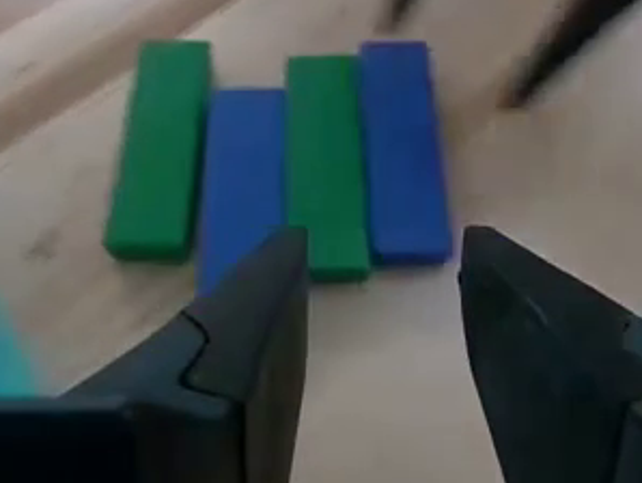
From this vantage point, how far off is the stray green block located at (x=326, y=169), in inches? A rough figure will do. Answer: 9 in
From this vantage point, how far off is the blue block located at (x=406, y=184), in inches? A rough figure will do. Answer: 9 in
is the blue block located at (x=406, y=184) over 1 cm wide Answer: Yes
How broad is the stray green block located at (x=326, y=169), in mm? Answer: 24 mm
